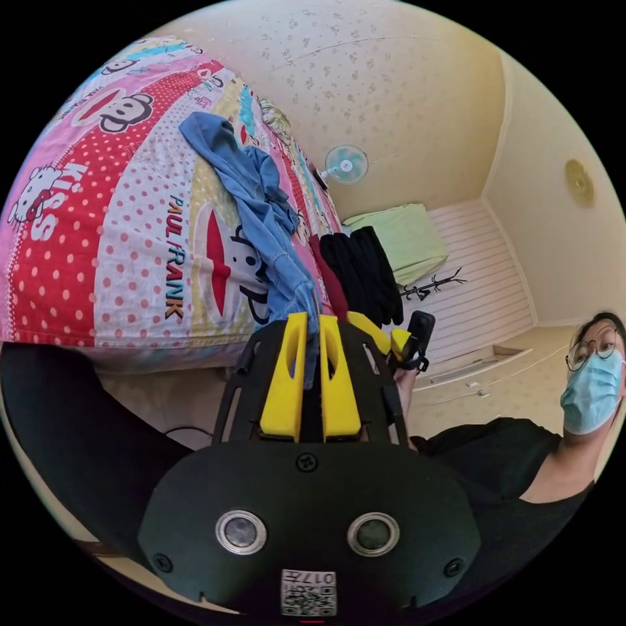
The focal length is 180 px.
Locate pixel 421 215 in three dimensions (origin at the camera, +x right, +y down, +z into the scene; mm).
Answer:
(1344, -1342, 1911)

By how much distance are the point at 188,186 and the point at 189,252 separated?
0.123m

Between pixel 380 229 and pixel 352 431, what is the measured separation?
7.970ft

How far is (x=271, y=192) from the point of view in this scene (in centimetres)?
40.6

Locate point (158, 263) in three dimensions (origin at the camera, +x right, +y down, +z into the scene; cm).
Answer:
(-16.7, -5.9, 14.5)

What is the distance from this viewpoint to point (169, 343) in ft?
0.553

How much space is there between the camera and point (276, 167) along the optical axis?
16.42 inches

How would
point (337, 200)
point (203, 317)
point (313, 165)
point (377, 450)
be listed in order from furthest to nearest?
point (337, 200), point (313, 165), point (203, 317), point (377, 450)

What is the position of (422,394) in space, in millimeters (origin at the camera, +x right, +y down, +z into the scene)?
(902, 626, 1340)

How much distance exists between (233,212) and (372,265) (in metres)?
0.481

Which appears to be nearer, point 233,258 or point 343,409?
point 343,409

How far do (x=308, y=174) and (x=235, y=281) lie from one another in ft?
4.188

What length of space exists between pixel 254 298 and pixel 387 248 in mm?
2127

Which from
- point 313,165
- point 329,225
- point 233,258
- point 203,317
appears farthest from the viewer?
point 313,165

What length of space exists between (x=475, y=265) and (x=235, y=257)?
286.3 centimetres

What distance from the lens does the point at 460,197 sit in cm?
181.4

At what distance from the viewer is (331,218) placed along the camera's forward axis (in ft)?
3.838

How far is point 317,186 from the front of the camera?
1.162 meters

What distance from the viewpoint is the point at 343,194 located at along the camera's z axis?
5.773 ft

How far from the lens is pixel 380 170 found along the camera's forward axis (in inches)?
57.61

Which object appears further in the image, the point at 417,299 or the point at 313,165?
the point at 417,299

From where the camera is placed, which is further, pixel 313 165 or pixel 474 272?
pixel 474 272

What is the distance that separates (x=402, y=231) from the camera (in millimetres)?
1970
